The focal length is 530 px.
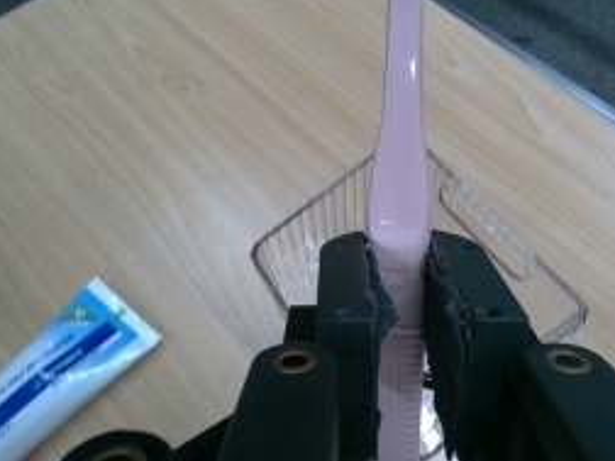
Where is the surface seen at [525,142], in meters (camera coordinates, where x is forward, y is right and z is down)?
(0.368, 0.156, -0.063)

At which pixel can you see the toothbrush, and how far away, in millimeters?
[396,174], 97 millimeters

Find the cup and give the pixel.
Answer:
(518, 274)

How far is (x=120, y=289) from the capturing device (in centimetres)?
33.9

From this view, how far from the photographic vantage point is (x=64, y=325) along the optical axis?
1.028 ft

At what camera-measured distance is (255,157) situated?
37.7 centimetres

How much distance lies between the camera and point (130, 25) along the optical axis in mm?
443

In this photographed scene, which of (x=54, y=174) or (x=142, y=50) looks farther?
(x=142, y=50)

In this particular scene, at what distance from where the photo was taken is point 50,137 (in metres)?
0.396

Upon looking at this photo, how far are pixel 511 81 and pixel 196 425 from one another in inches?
12.77

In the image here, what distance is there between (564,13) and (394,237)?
4.632ft

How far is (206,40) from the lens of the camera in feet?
1.413

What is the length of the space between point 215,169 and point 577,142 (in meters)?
0.256

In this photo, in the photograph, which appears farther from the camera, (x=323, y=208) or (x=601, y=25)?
(x=601, y=25)

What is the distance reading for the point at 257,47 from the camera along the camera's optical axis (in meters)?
0.424

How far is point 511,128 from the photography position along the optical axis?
375mm

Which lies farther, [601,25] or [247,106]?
[601,25]

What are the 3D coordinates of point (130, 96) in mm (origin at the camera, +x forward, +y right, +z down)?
(409, -131, -100)

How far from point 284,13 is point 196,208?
188mm
